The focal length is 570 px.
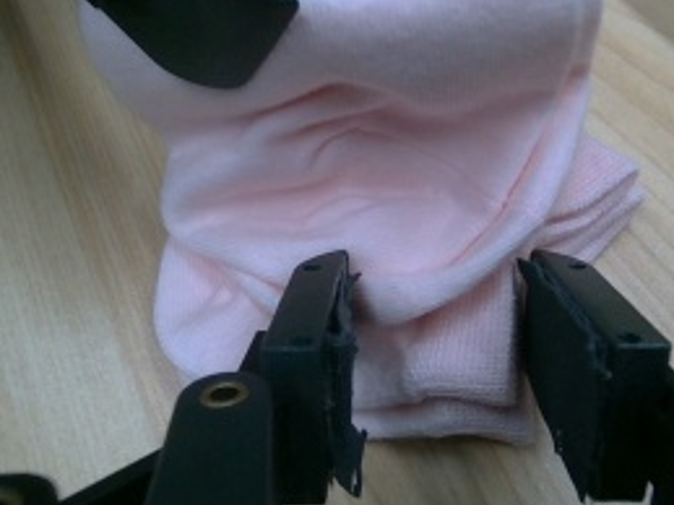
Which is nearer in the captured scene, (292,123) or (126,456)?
(292,123)

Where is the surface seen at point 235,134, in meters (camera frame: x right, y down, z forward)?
(-0.015, -0.018, 0.088)

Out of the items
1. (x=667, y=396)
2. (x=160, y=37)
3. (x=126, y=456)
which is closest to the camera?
(x=667, y=396)

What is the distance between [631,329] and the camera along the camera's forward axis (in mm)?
64

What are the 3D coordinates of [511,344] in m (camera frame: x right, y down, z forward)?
(0.028, 0.015, 0.088)

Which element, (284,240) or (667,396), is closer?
(667,396)

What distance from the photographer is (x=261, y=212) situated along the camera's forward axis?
9.4 centimetres

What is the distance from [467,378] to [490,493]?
0.029 m

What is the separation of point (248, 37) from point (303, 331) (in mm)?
39

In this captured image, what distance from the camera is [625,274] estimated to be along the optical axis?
11.5cm

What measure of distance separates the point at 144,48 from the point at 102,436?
7.1 centimetres

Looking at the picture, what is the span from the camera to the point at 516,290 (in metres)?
0.091

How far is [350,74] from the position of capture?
0.243 ft

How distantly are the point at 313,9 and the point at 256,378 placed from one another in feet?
0.146

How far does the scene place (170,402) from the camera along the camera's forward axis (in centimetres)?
11.2

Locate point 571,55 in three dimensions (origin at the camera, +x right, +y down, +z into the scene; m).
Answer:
(0.033, -0.027, 0.076)

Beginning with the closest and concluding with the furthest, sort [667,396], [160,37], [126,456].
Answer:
[667,396], [160,37], [126,456]

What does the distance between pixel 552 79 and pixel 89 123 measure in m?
0.114

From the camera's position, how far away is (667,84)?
13.9 centimetres

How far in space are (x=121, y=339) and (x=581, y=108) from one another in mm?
98

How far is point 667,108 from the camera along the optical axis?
0.445 ft

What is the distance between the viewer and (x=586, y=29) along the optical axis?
0.075 m

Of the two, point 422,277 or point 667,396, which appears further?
point 422,277
